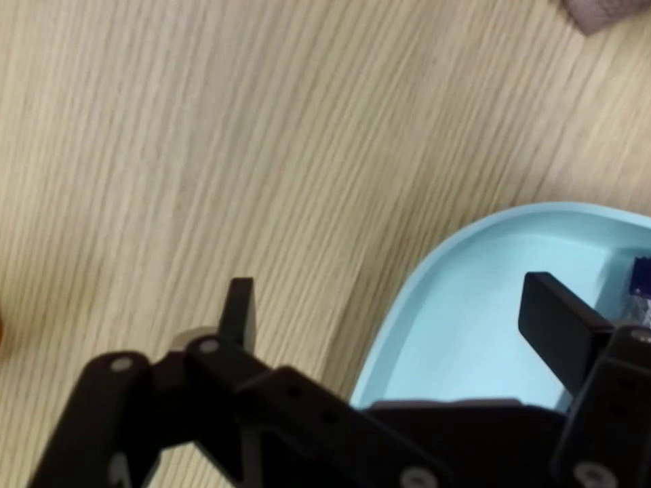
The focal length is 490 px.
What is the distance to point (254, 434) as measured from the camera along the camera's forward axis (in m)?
0.093

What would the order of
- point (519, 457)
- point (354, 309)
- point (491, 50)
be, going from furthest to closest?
point (354, 309) → point (491, 50) → point (519, 457)

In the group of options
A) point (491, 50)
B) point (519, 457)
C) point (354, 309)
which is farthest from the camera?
point (354, 309)

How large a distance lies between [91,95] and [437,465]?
7.92 inches

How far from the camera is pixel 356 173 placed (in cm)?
20.8

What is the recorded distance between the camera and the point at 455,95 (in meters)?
0.201

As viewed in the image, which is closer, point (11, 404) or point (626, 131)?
point (626, 131)

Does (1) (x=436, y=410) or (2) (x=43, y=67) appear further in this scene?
(2) (x=43, y=67)

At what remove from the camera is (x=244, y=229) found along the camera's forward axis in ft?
0.704

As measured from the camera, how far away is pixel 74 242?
0.218m

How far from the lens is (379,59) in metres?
0.199

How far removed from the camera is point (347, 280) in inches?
8.54

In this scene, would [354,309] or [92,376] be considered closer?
[92,376]

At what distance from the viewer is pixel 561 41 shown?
196 mm

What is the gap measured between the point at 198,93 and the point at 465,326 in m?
0.151

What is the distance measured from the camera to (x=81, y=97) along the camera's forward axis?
206 mm

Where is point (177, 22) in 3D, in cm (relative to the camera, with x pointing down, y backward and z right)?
(-9.1, -19.9, -6.1)

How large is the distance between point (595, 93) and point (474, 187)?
57 mm

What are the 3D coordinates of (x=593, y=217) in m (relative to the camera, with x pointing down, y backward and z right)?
(-0.009, -0.185, 0.096)

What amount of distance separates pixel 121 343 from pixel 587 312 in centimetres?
19.1

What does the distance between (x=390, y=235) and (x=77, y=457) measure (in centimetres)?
15.5

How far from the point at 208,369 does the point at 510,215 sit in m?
0.124

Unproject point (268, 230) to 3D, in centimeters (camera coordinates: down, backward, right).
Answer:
(-0.6, -21.4, -2.5)
